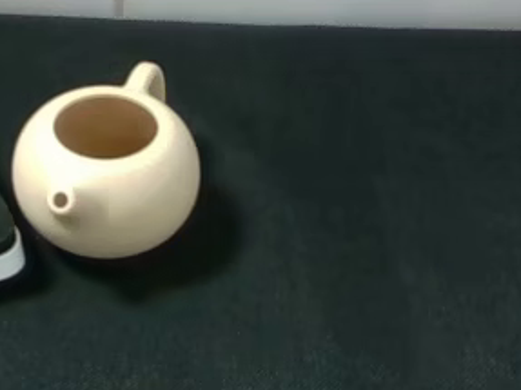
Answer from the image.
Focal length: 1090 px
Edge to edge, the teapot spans 3.3 inches.
